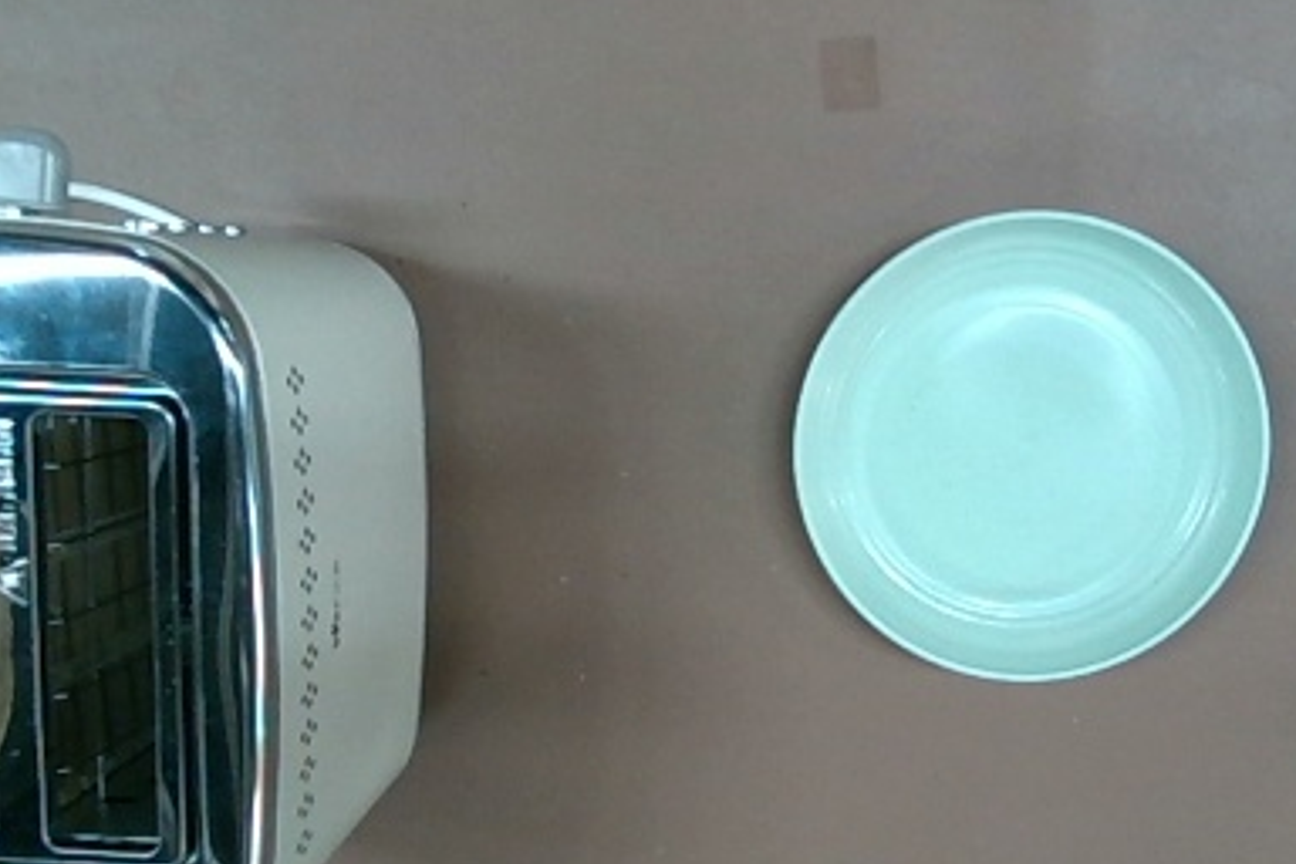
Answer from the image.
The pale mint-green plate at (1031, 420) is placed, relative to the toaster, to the right in this shot.
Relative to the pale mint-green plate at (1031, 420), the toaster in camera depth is closer.
